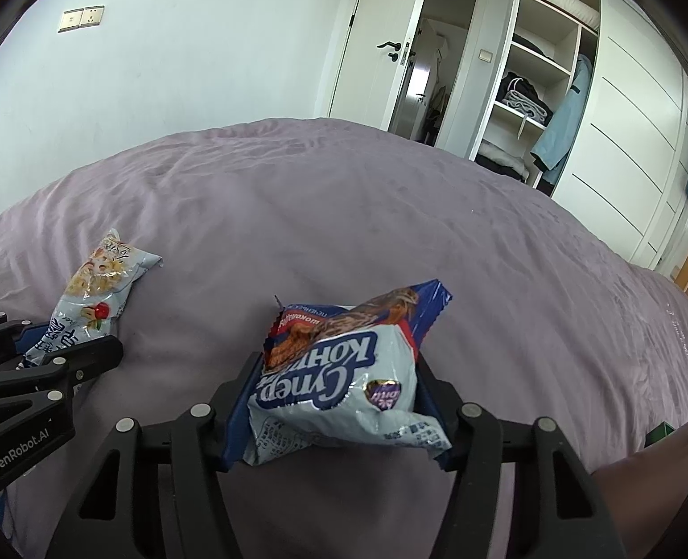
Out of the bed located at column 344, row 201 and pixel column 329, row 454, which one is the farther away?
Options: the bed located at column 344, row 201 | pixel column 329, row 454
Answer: the bed located at column 344, row 201
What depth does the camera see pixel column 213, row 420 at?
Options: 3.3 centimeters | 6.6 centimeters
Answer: 6.6 centimeters
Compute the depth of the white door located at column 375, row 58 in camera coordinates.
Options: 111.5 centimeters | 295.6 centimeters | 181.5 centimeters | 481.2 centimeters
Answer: 111.5 centimeters
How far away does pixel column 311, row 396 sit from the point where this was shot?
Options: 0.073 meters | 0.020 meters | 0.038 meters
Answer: 0.073 meters
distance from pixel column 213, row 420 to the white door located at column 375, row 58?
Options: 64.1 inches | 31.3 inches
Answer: 64.1 inches
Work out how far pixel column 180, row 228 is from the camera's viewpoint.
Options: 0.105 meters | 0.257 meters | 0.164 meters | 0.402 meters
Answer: 0.164 meters
